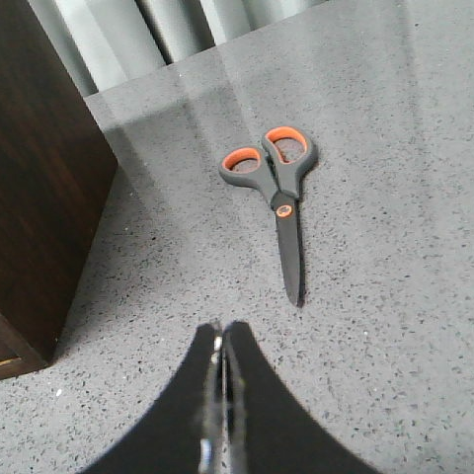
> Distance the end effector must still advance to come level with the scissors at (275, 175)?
10.8 inches
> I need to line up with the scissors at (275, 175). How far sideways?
right by 1.8 inches
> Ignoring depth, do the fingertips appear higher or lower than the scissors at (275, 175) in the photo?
lower
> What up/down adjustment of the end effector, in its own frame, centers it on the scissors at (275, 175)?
down by 1.0 inches
